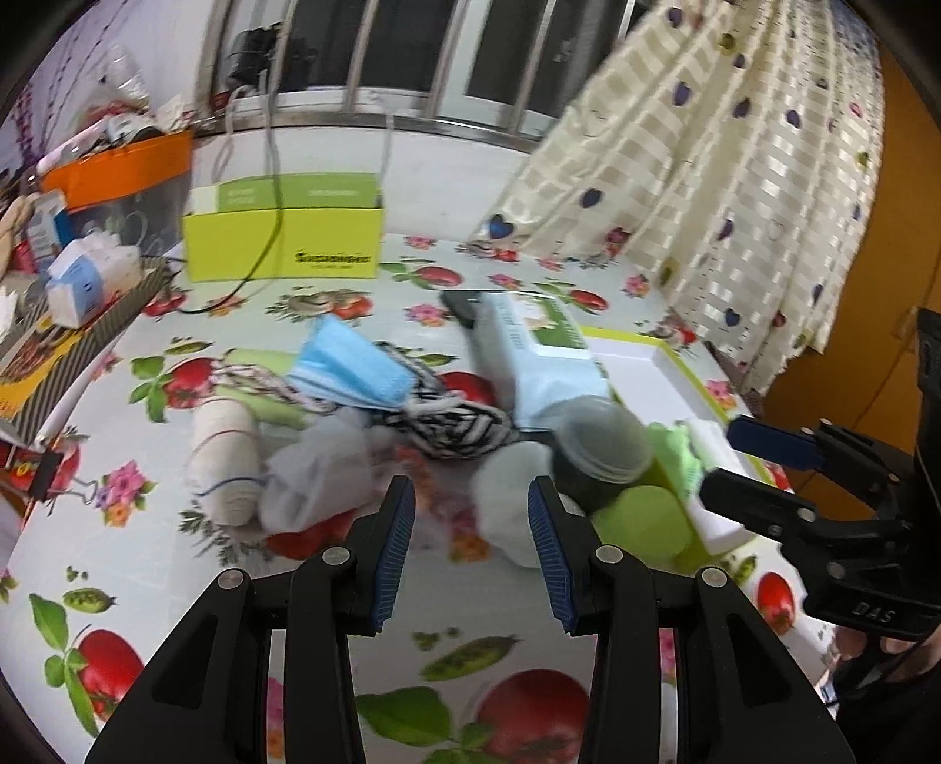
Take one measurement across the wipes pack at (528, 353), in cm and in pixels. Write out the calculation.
Physical span ~ 9.4 cm
Edges: (485, 375), (579, 328)
Apparent span = sqrt((579 - 485)**2 + (375 - 328)**2) = 105 px
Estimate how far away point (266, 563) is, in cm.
16.7
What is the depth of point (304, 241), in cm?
38.5
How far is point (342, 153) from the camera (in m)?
0.469
